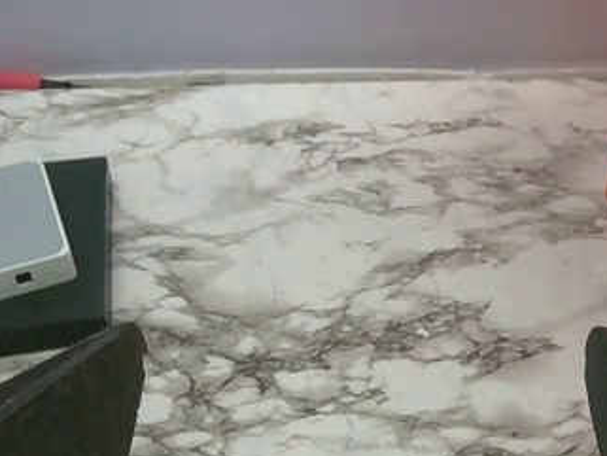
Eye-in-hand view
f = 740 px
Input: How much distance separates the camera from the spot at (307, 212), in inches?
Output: 22.2
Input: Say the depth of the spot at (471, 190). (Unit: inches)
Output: 23.0
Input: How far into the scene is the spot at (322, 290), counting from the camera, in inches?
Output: 19.9
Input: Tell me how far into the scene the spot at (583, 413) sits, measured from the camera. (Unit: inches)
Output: 16.9
